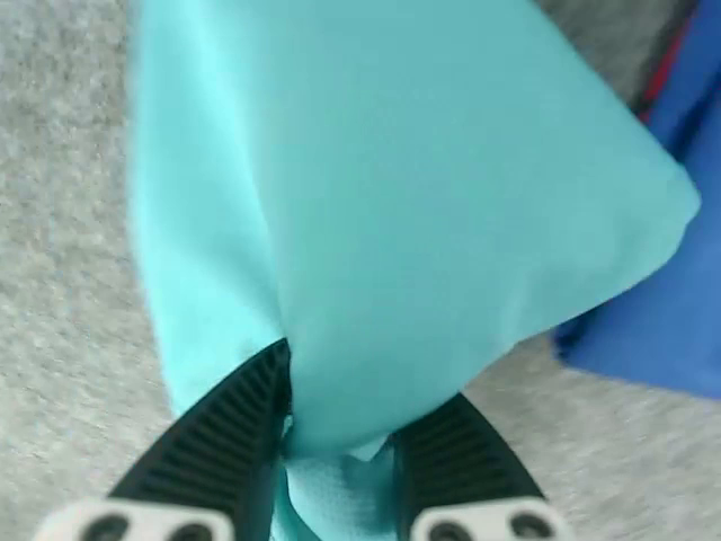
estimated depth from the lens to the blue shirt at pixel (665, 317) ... 157 mm.
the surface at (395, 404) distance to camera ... 112 mm.
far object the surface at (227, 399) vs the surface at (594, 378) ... The surface at (594, 378).
